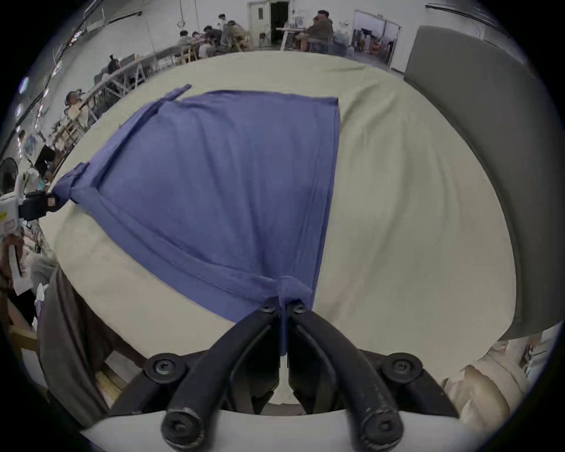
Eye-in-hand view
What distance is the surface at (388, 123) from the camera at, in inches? Roughly 10.0in.
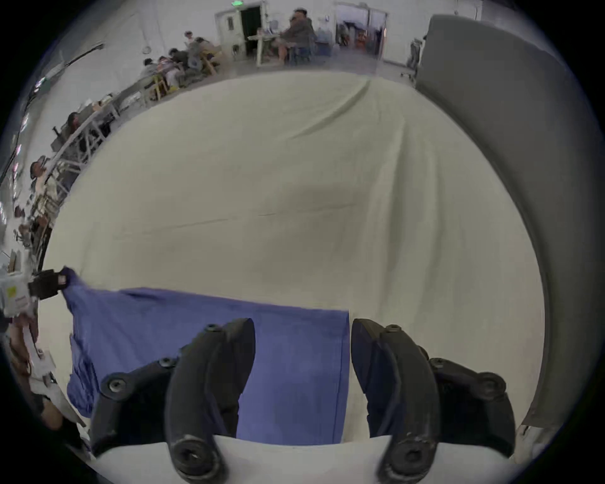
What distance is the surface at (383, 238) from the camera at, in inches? Roughly 8.2in.
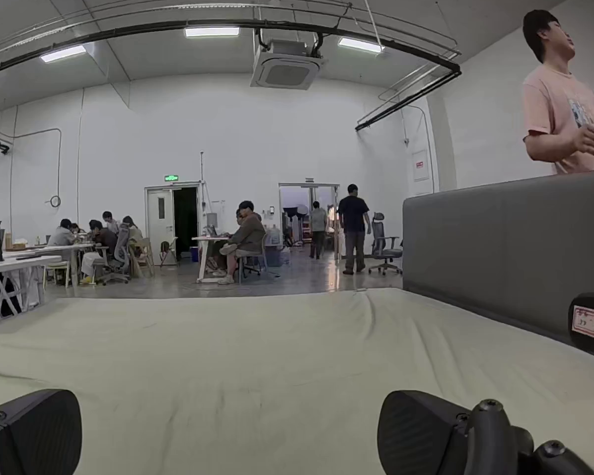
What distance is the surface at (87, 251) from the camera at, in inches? Roughly 154.9in.
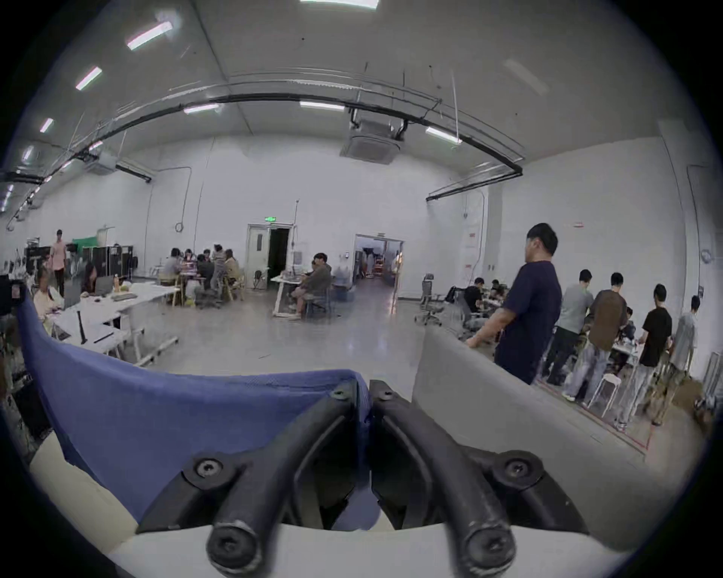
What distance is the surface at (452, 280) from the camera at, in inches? Roughly 303.4in.
